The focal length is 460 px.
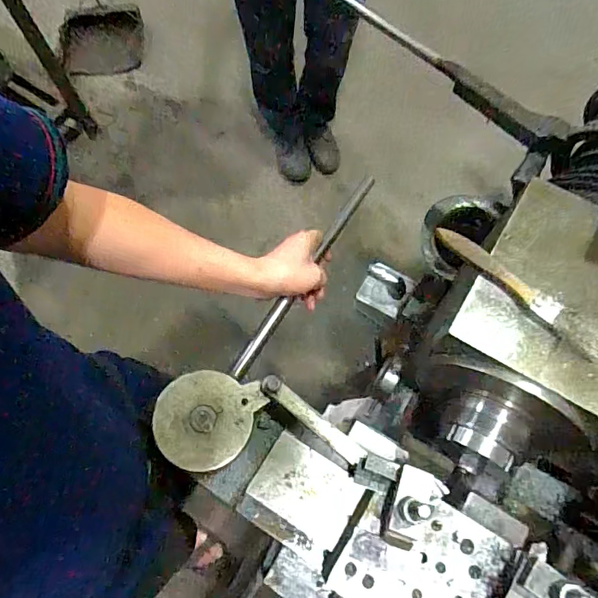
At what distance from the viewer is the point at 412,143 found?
1.793m

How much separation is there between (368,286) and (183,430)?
41.7 cm

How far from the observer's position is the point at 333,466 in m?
0.451

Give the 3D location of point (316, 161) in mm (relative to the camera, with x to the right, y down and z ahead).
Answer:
(63, -495, 1689)

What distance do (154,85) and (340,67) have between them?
83.9 centimetres

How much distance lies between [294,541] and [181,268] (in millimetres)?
290

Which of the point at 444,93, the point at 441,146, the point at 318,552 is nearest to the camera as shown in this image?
the point at 318,552

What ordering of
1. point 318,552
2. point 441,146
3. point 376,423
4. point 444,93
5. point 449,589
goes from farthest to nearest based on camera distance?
point 441,146
point 444,93
point 376,423
point 318,552
point 449,589

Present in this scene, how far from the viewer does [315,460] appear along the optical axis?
45.2cm

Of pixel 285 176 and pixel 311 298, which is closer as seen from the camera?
pixel 311 298

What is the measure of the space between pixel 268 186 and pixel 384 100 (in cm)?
50.5

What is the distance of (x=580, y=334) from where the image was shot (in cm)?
35.1

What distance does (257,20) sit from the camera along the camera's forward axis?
1.392m

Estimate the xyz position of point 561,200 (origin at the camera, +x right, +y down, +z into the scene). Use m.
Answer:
(0.223, -0.083, 0.403)

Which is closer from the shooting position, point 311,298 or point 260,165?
point 311,298

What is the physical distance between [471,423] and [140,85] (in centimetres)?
194.0

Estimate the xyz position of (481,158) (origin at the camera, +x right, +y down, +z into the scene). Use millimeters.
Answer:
(680, -521, 1763)

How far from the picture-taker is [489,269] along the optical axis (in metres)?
0.375

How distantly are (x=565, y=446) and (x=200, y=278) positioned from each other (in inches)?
18.81

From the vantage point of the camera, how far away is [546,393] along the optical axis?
1.128 ft

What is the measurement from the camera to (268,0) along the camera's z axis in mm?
1281

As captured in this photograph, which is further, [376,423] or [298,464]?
[376,423]

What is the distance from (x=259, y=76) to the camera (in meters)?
1.630
